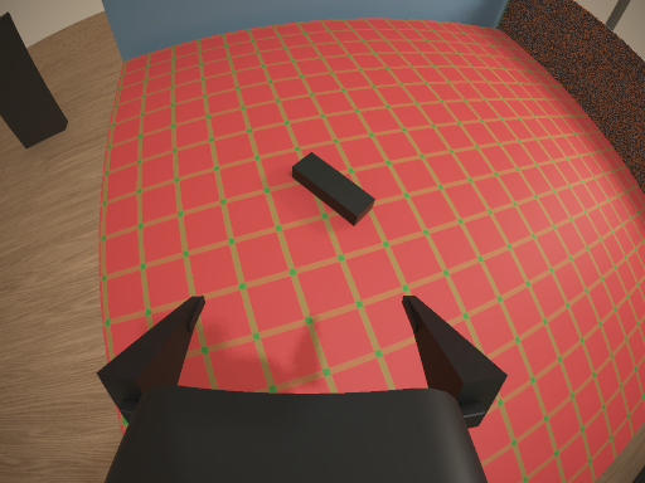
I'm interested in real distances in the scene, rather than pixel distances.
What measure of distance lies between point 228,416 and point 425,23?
88.4 centimetres

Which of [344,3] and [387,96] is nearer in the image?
[387,96]

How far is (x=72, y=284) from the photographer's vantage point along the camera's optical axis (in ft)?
3.960

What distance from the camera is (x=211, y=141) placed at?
0.407 meters

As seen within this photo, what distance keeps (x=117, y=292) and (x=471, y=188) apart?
470 mm

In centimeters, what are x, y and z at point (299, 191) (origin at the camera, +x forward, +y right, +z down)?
(37.7, -2.8, -6.0)

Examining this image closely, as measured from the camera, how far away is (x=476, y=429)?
265mm

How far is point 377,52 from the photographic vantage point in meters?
0.544

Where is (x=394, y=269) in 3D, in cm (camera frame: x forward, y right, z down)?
(34.1, 8.0, 3.1)

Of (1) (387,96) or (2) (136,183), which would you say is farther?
(1) (387,96)

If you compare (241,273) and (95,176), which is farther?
(95,176)

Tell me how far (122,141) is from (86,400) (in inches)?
49.65

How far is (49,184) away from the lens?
1.453m

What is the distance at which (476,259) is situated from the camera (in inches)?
13.92

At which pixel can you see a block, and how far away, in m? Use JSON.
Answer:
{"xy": [333, 188], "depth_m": 0.356}

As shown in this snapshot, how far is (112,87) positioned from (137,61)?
202.2cm

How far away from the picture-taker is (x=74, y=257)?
1.270 m

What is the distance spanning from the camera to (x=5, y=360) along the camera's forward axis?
38.23 inches
